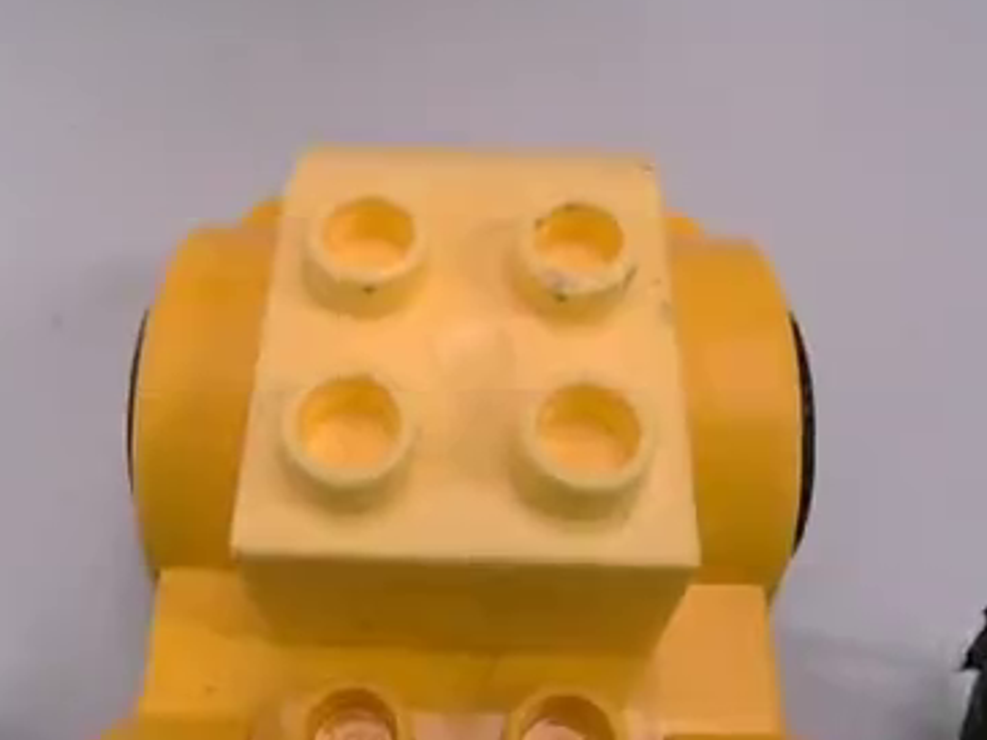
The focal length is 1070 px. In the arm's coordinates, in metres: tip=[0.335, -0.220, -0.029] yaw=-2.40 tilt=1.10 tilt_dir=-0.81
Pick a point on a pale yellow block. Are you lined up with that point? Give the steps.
Pale yellow block: pixel (469, 442)
Spot straight below the gripper: (455, 700)
Gap right in the image ≈ 0.002 m
Gap up in the image ≈ 0.010 m
Image right, in the arm's axes = (cos(yaw), sin(yaw)) = (cos(-2.40), sin(-2.40)) = (-0.737, -0.675)
Image up, in the arm's axes = (-sin(yaw), cos(yaw)) = (0.675, -0.737)
Move = gap right × image right + gap up × image up = 0.002 × (-0.737, -0.675) + 0.010 × (0.675, -0.737) = (0.005, -0.009) m
New position = tip + move = (0.335, -0.220) + (0.005, -0.009) = (0.340, -0.229) m
Length of the move = √(0.005² + (-0.009)²) = 0.010 m
Lined up (within 0.02 m)? 0.010 < 0.02, so yes
